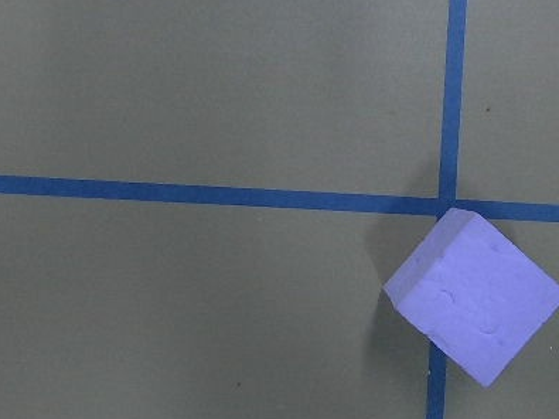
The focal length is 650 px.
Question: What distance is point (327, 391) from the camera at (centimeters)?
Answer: Looks like 37.1 cm.

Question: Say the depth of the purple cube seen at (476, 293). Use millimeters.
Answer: I'd estimate 306 mm.

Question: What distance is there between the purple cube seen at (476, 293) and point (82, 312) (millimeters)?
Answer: Somewhere around 213 mm.

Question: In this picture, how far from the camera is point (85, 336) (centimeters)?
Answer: Point (85, 336) sits about 37.6 cm away.

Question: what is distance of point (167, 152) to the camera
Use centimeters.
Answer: I'd estimate 36.8 cm.

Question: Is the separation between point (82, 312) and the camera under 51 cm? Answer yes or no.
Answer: yes

